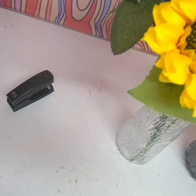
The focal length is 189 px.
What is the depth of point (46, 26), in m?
0.563
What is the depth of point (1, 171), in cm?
32.6
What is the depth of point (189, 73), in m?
0.100
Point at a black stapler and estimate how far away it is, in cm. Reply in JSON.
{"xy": [31, 90], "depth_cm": 38.2}
